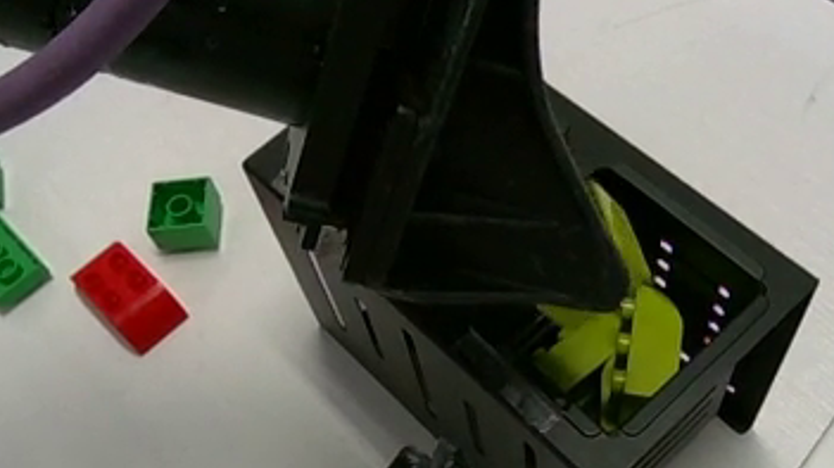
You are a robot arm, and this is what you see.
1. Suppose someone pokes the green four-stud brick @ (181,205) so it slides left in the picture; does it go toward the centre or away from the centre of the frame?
away from the centre
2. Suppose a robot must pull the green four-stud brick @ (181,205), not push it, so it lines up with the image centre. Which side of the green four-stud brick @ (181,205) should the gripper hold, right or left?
right
